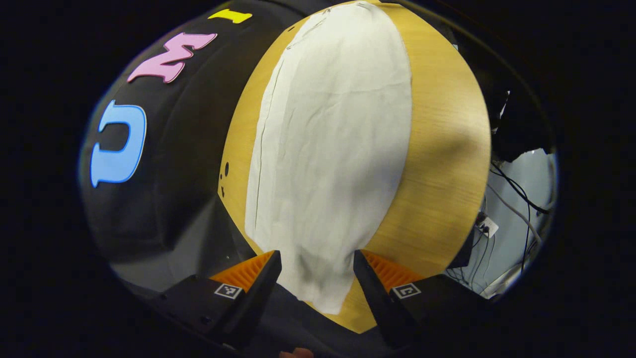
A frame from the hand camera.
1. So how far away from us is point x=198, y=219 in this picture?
0.467 m
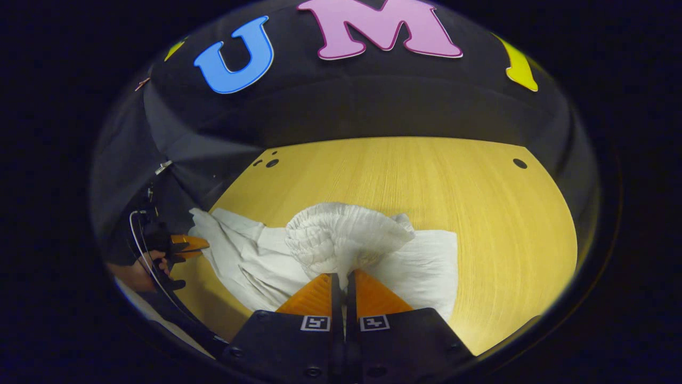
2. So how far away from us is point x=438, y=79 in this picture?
0.253 m
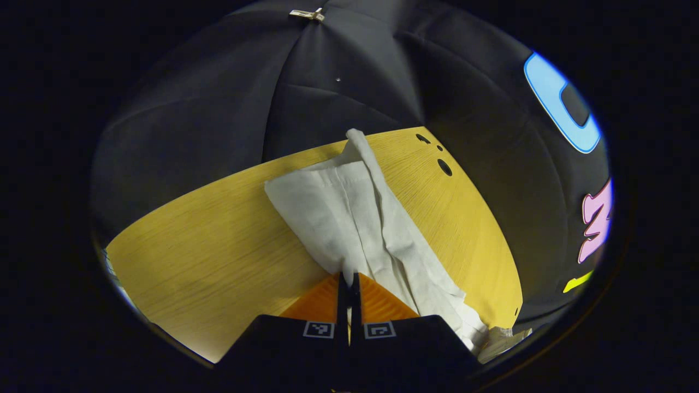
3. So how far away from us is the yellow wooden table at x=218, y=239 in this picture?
0.106 m
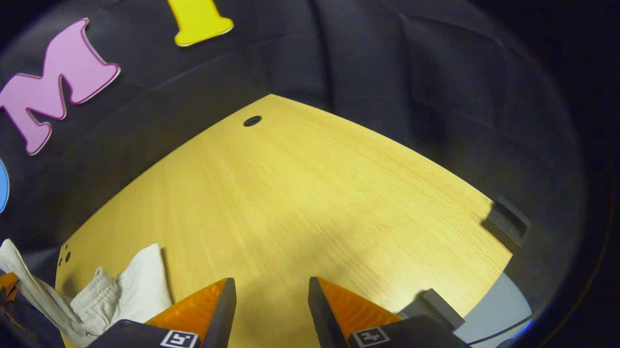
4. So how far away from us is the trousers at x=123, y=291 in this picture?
0.205 m
